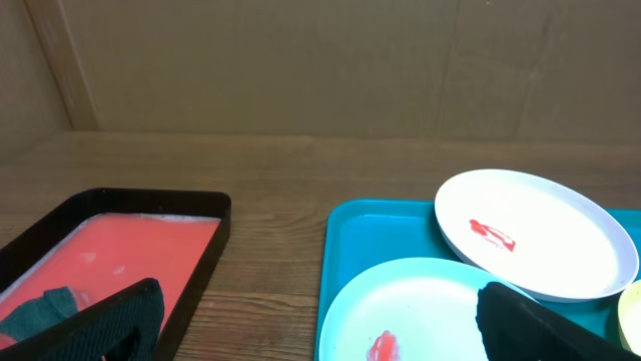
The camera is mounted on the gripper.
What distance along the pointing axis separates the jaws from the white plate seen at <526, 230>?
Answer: 22.6 cm
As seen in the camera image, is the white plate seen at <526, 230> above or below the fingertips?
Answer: above
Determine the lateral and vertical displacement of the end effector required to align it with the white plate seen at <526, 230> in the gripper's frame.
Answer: 22.6 cm to the right, 13.3 cm down
